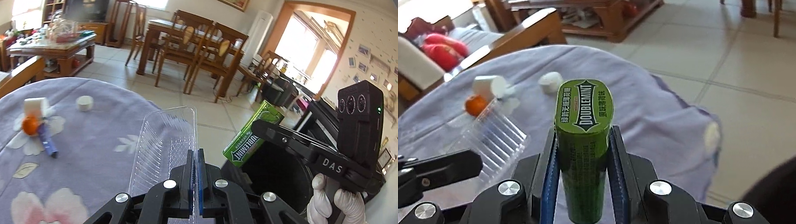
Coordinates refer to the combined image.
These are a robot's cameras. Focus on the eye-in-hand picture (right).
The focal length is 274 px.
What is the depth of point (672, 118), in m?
0.30
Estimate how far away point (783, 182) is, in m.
0.17
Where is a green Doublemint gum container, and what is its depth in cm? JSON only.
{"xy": [583, 143], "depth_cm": 9.6}
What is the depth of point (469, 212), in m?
0.07
